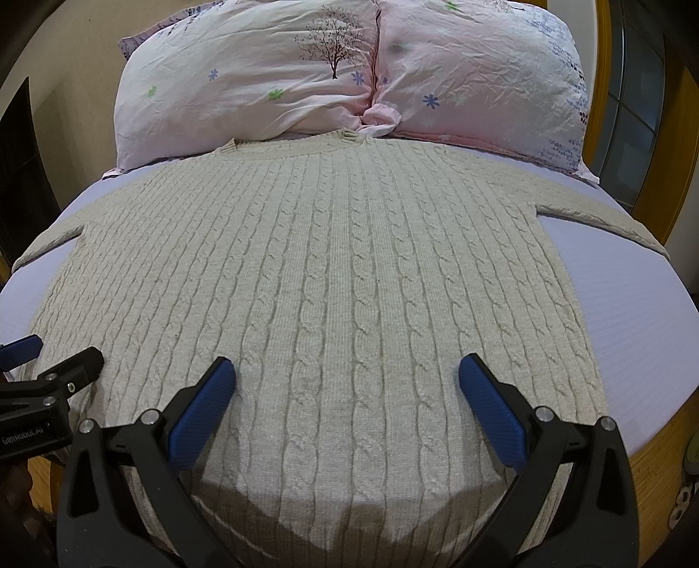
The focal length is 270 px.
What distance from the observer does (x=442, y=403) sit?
0.331 ft

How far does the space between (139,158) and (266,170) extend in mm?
389

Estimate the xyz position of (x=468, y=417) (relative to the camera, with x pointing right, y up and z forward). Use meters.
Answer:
(0.050, -0.055, 0.095)

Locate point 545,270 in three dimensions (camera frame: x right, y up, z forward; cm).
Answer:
(14.1, 1.2, 15.6)

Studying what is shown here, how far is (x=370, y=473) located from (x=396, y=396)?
0.112 ft

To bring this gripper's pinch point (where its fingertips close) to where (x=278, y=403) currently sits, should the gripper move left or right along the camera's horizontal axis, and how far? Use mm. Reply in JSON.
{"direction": "left", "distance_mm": 31}

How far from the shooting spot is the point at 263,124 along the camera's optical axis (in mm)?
362

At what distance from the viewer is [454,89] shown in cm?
31.4

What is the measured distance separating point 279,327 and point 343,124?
366 mm

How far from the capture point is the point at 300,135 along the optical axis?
0.381 m

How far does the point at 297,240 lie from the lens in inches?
6.89

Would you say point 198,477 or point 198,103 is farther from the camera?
point 198,103

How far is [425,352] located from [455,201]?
157 millimetres

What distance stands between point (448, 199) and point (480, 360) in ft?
0.540

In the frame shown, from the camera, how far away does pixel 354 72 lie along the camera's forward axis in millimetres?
338

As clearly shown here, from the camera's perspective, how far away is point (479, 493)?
7.1cm

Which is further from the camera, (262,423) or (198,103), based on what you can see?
(198,103)

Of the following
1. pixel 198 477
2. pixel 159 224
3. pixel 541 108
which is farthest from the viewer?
pixel 541 108

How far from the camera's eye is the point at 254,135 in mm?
371

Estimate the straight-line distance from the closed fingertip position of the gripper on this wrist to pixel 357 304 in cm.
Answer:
2.9

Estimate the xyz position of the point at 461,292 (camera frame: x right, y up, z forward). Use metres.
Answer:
(0.063, -0.004, 0.144)

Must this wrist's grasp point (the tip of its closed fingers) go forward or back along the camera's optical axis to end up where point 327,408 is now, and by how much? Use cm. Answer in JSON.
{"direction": "back", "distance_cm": 2.9}

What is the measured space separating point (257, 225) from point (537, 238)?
8.88 inches

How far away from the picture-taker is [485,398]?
8.5 cm

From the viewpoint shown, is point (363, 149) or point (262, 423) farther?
point (363, 149)

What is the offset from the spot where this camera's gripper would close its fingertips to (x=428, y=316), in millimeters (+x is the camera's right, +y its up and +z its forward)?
(39, 21, 4)

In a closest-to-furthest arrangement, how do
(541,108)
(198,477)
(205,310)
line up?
(198,477) < (205,310) < (541,108)
